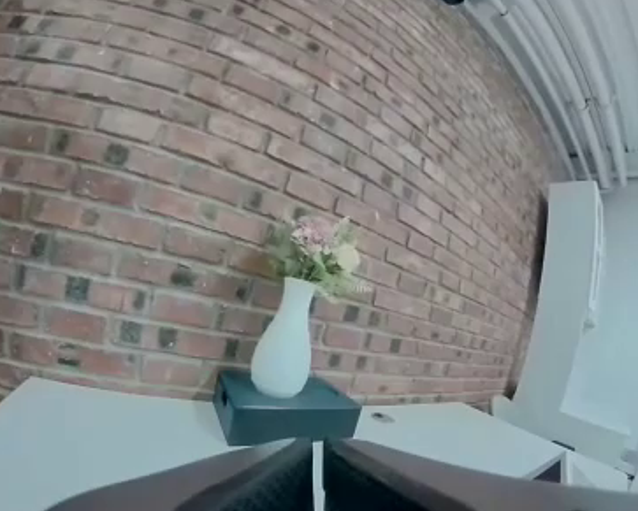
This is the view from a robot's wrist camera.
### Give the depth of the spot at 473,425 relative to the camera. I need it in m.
The spot at 473,425 sits about 0.631 metres away.

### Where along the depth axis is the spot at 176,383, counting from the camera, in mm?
That's 433 millimetres.

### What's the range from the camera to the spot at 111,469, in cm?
Looks like 19.8 centimetres.

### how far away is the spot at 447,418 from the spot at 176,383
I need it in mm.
approx 757 millimetres

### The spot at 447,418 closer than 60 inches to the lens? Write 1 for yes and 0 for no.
1

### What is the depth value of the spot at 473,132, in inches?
Roughly 37.8 inches from the viewpoint.

